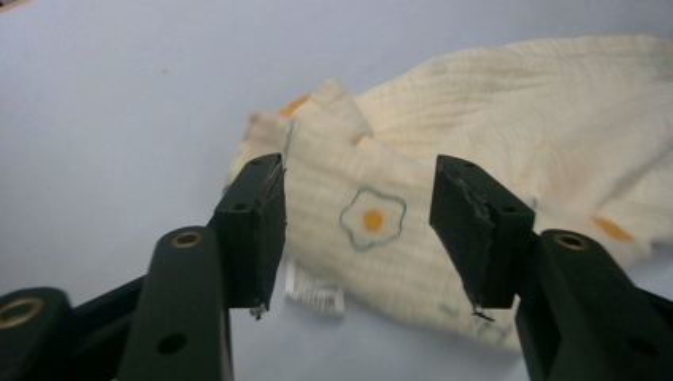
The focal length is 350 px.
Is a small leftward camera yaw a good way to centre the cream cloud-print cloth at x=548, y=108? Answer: No
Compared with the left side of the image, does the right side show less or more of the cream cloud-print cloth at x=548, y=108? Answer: More
